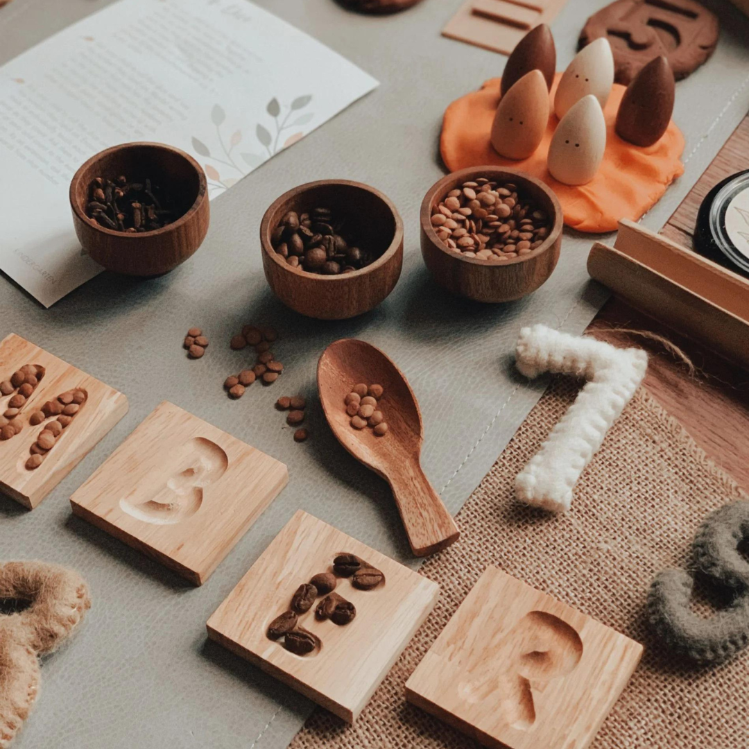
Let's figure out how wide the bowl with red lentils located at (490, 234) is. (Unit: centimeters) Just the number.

5.4

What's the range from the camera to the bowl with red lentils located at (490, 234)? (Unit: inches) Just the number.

20.8

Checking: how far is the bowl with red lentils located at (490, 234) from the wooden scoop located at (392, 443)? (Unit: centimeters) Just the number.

9.4

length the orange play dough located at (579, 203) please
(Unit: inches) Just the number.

3.9

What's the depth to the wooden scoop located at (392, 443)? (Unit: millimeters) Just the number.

493

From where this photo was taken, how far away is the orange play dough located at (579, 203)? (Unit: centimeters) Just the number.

56.6

